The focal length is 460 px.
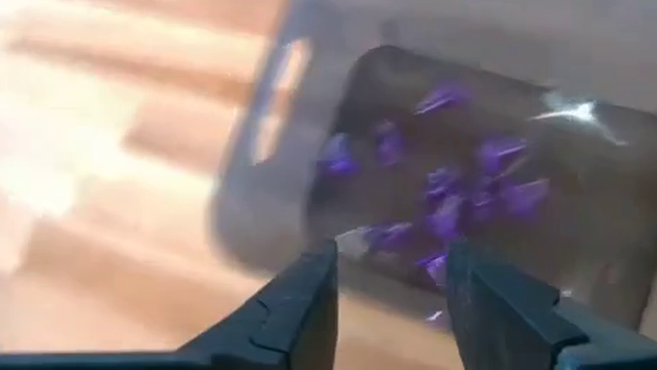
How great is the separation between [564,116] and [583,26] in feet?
0.164

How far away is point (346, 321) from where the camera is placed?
0.797ft

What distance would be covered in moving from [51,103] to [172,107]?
0.088 m

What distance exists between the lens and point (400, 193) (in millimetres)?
244

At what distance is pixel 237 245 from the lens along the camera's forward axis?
0.263 metres

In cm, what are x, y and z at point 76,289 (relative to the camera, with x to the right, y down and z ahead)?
(-15.1, 6.3, 28.4)

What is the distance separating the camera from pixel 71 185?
0.295m

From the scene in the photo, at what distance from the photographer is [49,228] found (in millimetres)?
294

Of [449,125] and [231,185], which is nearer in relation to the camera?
[449,125]

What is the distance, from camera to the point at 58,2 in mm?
316

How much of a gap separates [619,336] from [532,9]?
0.225 m

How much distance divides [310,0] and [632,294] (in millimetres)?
233

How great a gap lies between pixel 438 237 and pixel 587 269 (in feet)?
0.241

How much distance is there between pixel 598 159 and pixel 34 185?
33.3 cm

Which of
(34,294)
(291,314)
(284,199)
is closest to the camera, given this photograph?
(291,314)

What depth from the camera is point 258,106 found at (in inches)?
10.69

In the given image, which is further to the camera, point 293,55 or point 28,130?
point 28,130

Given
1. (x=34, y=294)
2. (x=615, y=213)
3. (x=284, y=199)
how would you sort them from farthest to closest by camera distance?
(x=34, y=294), (x=284, y=199), (x=615, y=213)

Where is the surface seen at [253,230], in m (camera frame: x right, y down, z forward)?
(-0.042, 0.025, 0.262)

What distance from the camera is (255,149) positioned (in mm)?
268

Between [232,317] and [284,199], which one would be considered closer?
[232,317]

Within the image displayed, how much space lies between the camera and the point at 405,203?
0.243 meters

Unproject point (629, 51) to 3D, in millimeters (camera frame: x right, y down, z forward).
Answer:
(155, -69, 224)
